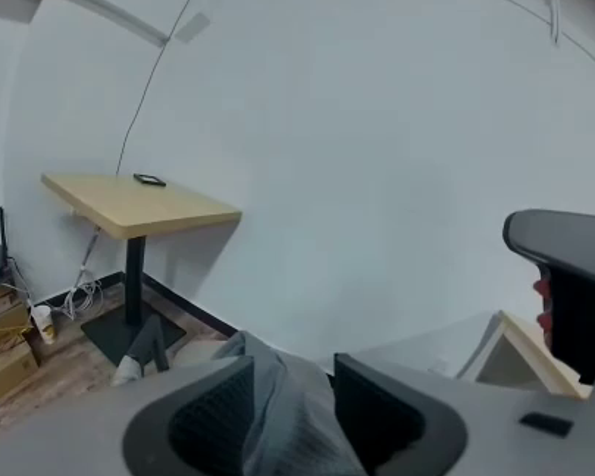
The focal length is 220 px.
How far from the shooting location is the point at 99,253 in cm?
90.0

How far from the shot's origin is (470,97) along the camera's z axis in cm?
62.3

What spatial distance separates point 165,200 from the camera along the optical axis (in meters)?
0.667

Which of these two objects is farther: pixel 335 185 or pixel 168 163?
pixel 168 163

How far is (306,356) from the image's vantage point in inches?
38.84

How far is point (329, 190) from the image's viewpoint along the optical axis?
0.833 m

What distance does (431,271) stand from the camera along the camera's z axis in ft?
2.557

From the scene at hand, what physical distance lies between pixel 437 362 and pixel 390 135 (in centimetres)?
98.5

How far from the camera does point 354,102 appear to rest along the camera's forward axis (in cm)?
74.5

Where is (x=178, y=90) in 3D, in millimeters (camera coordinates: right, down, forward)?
(-573, -730, 899)

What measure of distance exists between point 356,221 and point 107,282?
133.4 centimetres

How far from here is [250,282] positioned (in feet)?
3.271

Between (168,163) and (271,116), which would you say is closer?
(271,116)

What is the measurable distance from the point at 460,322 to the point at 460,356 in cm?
18.7

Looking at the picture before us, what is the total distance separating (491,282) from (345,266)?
61.0 centimetres

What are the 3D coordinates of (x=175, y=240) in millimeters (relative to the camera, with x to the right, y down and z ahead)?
(-632, 6, 1060)

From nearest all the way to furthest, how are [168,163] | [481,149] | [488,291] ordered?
[481,149] < [488,291] < [168,163]

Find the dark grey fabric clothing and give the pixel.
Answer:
[301, 470]
